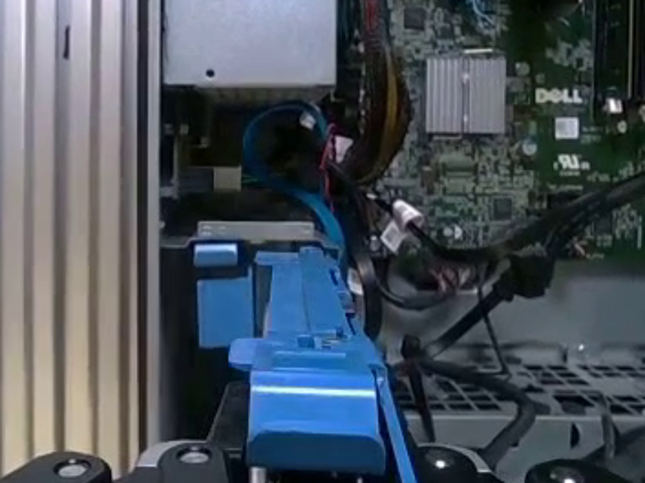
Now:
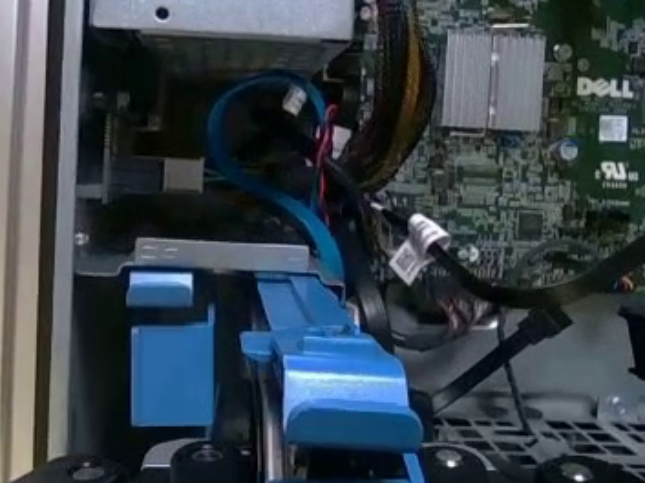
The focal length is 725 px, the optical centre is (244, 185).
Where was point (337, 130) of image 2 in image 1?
[339, 140]
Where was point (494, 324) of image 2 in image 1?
[475, 289]
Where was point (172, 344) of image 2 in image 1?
[224, 292]
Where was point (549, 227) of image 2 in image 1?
[517, 209]
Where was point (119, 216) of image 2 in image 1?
[185, 208]
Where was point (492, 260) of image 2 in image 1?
[472, 237]
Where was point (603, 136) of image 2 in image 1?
[559, 134]
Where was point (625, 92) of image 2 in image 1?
[575, 98]
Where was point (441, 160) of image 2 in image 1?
[428, 158]
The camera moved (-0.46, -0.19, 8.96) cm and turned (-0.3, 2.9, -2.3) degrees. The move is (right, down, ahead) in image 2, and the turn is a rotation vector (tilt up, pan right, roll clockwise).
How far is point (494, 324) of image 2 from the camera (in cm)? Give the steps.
Same point in image 1: (475, 289)
Lens distortion: small
Without the rotation = (475, 289) rotated by (0.3, -2.9, 2.3) degrees = (431, 292)
Shift in x = 431 - 494 = -63 px
Pixels from centre = 431 - 244 = 187 px
Depth = (focal length * move right - pixels from centre * move ahead) / shift = (725 * (-0.46) - 187 * 8.96) / (-63) = (-333.5 - 1675.52) / (-63) = -2009.02 / (-63) = 31.9 cm
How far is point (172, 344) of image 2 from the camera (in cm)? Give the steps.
Same point in image 1: (224, 292)
Lens distortion: small
Without the rotation = (224, 292) rotated by (0.3, -2.9, 2.3) degrees = (183, 287)
Shift in y = 287 - 344 = -57 px
Pixels from centre = 287 - 185 = 102 px
Depth = (focal length * move down - pixels from centre * move ahead) / shift = (725 * (-0.19) - 102 * 8.96) / (-57) = (-137.75 - 913.92) / (-57) = -1051.67 / (-57) = 18.5 cm
